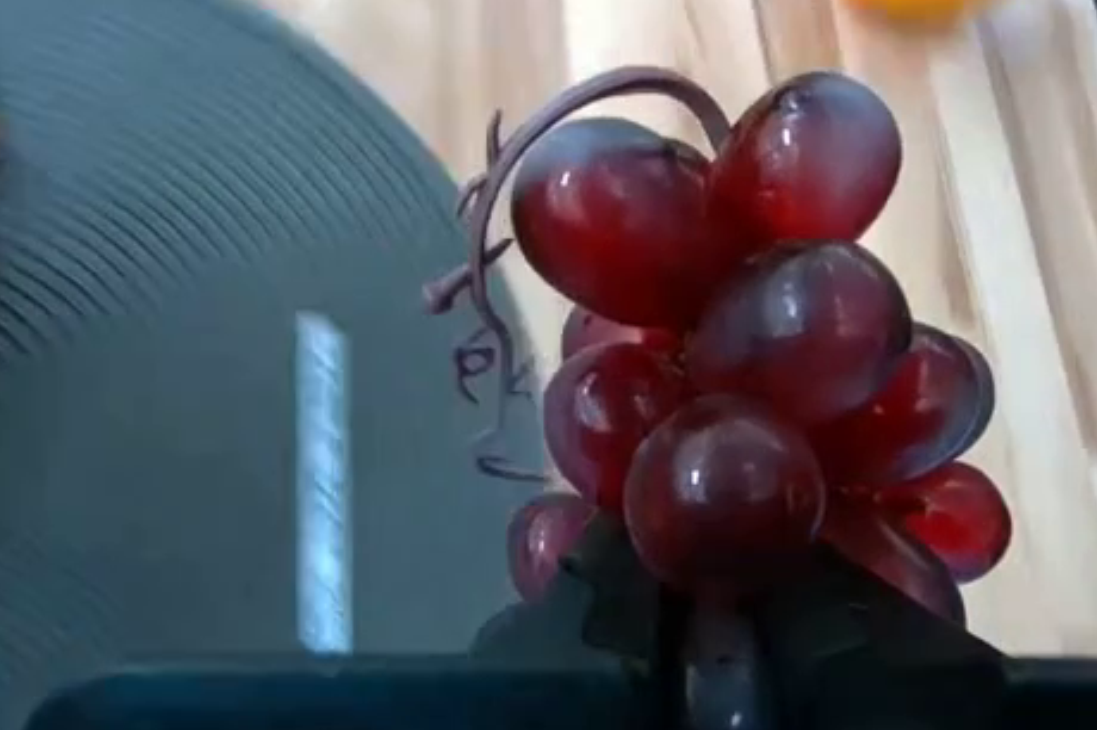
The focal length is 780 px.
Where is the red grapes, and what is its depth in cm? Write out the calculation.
Location: (745, 363)
Opposite edges: (727, 281), (879, 388)
Size in pixels = √((879 - 727)² + (388 - 281)²) = 186 px
Real size ≈ 2.1 cm
Distance from the camera = focal length · real size / size in pixels = 780 · 2.1 / 186 = 8.8 cm
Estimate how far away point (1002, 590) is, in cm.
28.9
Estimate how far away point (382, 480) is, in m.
0.230
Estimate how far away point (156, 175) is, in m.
0.237
